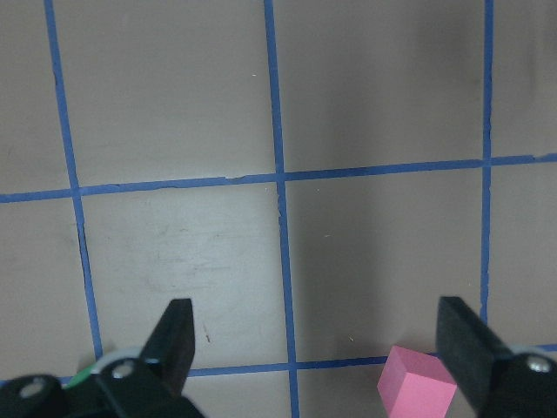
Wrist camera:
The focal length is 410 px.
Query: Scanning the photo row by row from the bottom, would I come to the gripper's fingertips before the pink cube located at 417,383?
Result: no
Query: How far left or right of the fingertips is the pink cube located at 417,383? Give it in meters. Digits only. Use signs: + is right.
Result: 0.127
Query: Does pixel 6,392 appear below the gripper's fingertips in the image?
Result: yes
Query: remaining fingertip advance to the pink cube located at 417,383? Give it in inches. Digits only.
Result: 9.9
